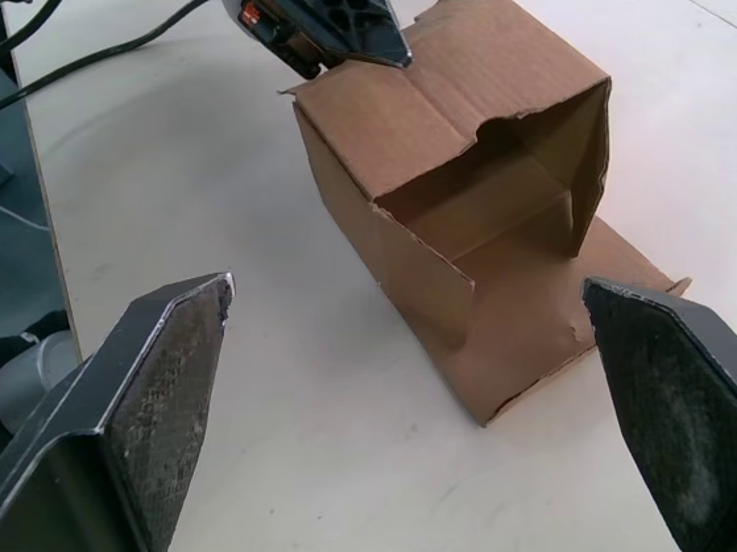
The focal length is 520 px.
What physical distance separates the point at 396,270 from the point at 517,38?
0.10m

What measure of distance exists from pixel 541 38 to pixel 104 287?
8.98 inches

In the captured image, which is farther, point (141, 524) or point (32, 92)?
point (32, 92)

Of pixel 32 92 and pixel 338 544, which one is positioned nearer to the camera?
pixel 338 544

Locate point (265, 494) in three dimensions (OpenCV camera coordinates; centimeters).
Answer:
(-3.9, 8.2, 19.5)

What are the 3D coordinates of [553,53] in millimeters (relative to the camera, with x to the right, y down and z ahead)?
(66, -80, 179)

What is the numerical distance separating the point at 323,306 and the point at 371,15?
0.387 feet

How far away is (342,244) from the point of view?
240 millimetres

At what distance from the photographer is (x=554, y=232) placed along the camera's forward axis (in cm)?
21.8

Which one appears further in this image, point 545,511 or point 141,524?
point 545,511

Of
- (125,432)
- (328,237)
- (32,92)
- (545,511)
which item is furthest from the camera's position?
(32,92)

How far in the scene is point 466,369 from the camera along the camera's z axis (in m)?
0.20

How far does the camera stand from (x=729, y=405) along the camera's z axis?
2.43 inches

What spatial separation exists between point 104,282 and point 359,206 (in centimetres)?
15.5

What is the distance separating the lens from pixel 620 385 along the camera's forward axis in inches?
3.52

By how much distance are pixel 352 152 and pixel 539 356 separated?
102 mm

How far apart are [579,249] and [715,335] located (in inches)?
5.71

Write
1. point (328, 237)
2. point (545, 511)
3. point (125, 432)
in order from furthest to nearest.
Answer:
point (328, 237)
point (545, 511)
point (125, 432)

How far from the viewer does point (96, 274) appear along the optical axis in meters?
0.26

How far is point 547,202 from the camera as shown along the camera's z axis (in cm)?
22.4

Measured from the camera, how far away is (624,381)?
3.45 inches

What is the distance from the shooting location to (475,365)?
0.642ft

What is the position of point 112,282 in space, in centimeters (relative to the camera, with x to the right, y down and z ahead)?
(-12.7, 0.3, 25.8)
